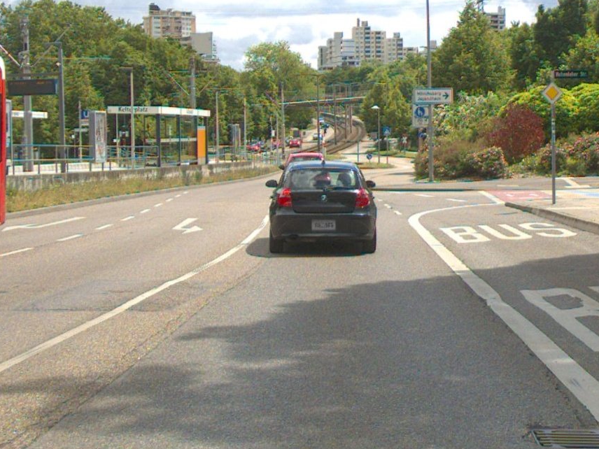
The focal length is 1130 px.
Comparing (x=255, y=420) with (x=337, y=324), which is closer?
(x=255, y=420)

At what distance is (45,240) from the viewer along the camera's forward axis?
65.9 ft

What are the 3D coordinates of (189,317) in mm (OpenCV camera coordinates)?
(-1031, 836, 10823)

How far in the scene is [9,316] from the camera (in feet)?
36.3

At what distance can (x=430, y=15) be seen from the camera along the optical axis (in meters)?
45.7

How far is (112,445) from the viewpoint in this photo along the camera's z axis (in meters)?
6.27

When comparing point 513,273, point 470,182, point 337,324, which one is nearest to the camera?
point 337,324

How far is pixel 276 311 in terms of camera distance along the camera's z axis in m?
11.3

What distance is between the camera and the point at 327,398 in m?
7.32

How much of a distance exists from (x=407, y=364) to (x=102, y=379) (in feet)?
7.22

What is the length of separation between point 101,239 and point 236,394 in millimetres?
13316

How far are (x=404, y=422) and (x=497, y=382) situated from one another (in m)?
1.32

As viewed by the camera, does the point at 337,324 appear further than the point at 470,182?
No

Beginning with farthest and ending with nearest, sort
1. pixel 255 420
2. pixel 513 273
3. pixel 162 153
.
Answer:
pixel 162 153 → pixel 513 273 → pixel 255 420

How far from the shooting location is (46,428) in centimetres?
659

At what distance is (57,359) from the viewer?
8771 mm

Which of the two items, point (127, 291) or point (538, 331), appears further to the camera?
point (127, 291)

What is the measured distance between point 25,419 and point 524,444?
114 inches

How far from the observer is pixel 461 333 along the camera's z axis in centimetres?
978

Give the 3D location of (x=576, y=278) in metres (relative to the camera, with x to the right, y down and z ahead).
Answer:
(3.36, 0.63, 13.57)

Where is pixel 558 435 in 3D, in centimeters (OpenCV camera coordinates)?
(147, 115, 641)

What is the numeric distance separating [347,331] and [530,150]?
39154 mm

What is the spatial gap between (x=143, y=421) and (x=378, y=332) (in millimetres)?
3620
